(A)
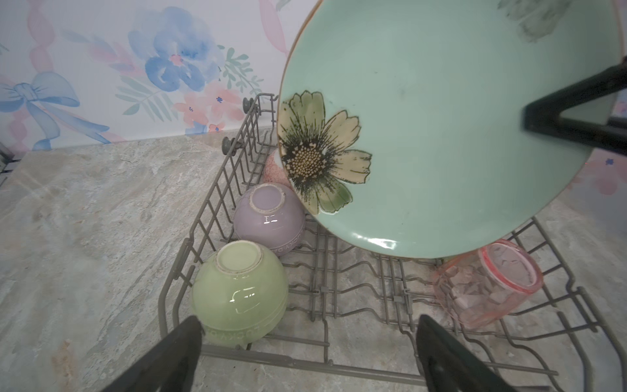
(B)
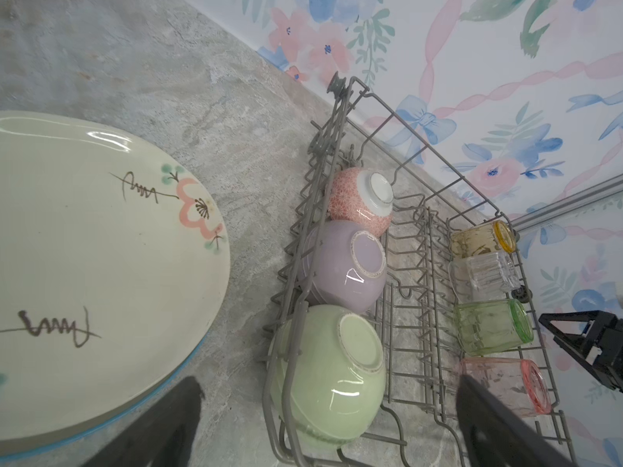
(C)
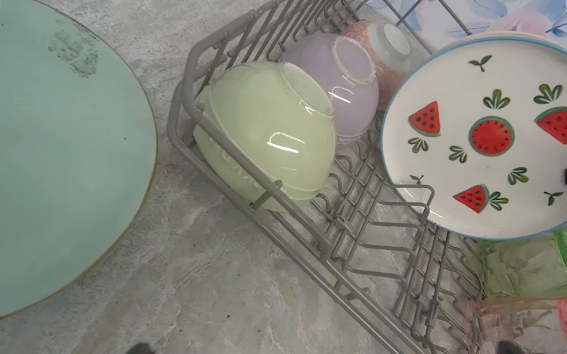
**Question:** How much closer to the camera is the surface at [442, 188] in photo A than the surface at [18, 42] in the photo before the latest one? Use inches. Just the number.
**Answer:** 3.1

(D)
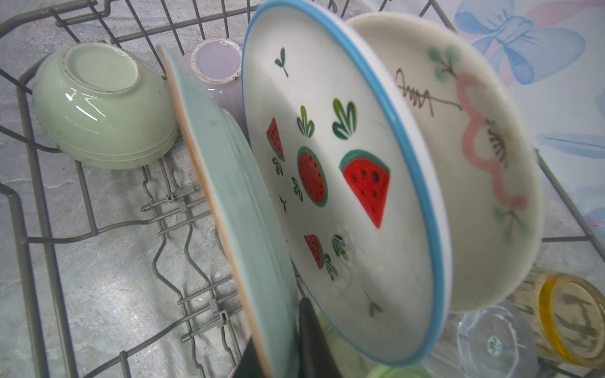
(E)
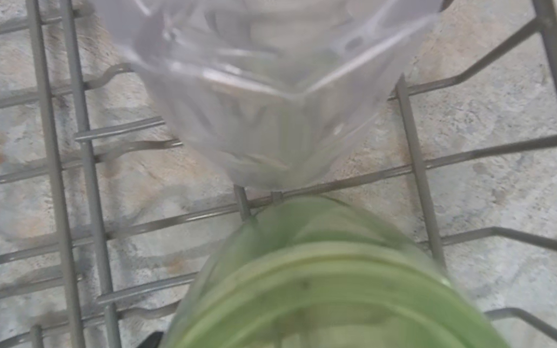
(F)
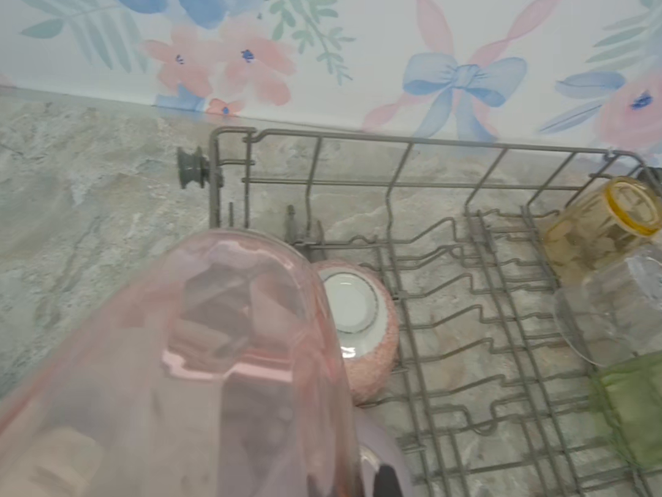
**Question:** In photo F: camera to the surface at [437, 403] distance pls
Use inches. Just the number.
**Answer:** 13.6

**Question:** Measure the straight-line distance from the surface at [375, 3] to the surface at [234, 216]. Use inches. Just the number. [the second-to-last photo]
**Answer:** 4.3

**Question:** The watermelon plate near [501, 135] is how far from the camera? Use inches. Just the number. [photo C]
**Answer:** 12.2

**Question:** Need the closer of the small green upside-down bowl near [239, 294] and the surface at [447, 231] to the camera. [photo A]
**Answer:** surface at [447, 231]

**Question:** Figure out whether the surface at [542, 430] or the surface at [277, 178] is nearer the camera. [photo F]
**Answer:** surface at [542, 430]

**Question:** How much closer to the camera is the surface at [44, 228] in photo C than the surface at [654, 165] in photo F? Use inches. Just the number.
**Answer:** 15.1

